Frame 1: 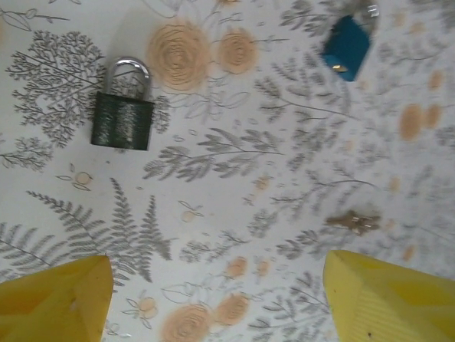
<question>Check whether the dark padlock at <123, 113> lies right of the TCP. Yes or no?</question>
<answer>No</answer>
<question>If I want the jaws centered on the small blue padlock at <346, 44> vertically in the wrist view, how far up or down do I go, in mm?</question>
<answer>51mm up</answer>
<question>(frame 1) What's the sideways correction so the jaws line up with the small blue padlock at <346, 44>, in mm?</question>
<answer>101mm to the right</answer>
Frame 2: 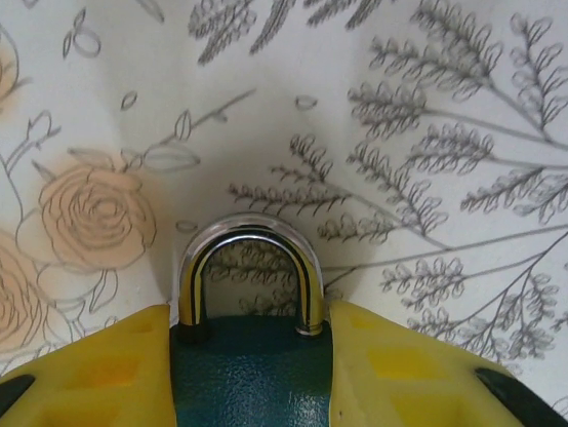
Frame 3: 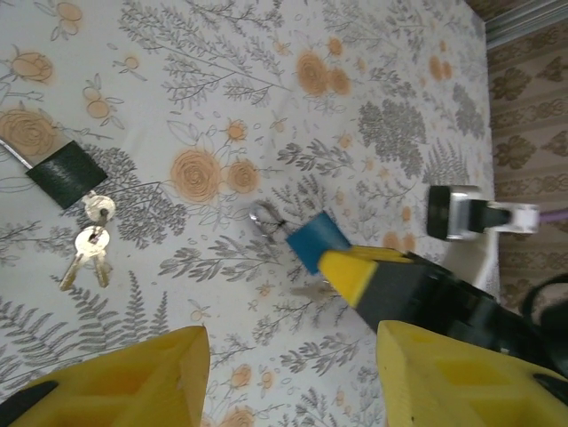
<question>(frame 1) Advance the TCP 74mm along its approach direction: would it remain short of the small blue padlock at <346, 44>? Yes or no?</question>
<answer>Yes</answer>
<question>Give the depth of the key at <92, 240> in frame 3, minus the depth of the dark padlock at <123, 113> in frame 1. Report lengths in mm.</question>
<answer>51mm</answer>
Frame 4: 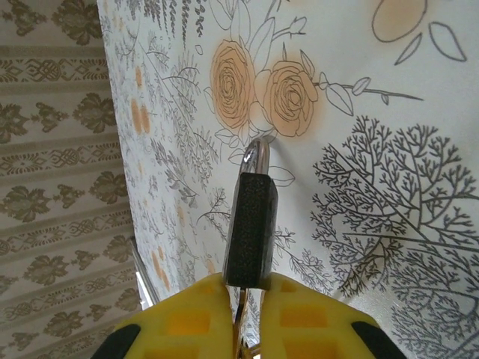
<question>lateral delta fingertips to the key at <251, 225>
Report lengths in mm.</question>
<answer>1mm to the right</answer>
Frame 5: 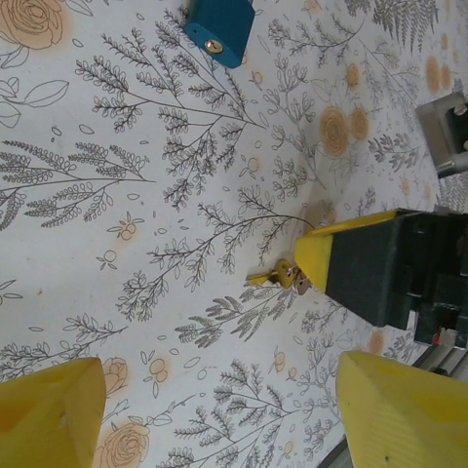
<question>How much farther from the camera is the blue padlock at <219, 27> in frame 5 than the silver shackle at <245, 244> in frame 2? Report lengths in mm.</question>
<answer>107mm</answer>
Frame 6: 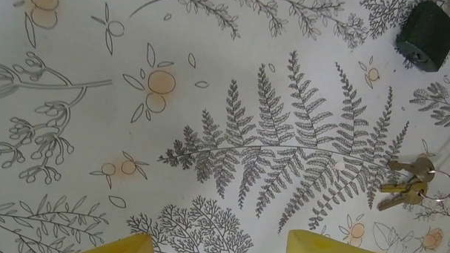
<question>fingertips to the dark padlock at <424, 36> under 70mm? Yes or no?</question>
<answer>No</answer>
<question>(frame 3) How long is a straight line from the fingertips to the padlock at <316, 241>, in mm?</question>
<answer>160mm</answer>
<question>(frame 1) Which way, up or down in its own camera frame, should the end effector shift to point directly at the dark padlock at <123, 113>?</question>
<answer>Up</answer>
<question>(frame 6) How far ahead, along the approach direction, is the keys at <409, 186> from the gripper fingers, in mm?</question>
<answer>93mm</answer>
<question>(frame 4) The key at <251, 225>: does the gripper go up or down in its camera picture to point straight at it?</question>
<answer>Up</answer>
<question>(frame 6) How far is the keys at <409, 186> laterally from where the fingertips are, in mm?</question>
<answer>130mm to the right</answer>
